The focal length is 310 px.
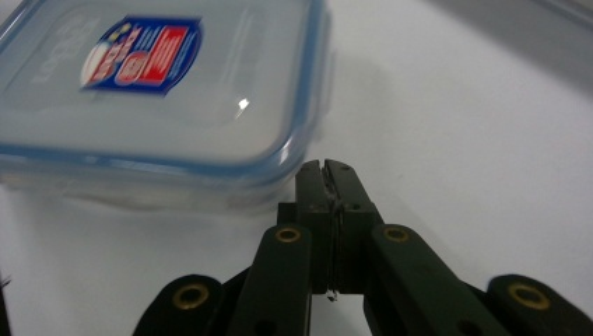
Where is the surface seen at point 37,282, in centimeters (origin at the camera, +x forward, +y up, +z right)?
(12.2, -4.6, -10.4)

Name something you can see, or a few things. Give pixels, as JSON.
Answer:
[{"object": "lid", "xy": [161, 90]}]

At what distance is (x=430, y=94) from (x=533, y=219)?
70mm

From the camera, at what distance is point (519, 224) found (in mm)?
119

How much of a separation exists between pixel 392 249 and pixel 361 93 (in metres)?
0.106

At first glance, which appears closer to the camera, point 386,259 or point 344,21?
point 386,259

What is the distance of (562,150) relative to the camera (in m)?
0.133

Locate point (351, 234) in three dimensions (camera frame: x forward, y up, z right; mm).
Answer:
(75, -17, 14)

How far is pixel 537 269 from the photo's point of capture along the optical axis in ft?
0.365

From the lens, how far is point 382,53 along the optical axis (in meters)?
0.166

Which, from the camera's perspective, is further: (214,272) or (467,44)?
(467,44)

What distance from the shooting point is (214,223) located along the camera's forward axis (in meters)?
0.127

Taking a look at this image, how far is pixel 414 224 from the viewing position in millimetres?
122

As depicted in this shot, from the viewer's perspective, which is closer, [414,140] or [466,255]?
[466,255]

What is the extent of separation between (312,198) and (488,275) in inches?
3.13

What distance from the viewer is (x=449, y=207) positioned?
124 mm

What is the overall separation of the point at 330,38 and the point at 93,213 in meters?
0.149

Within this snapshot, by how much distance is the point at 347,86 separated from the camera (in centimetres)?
15.7
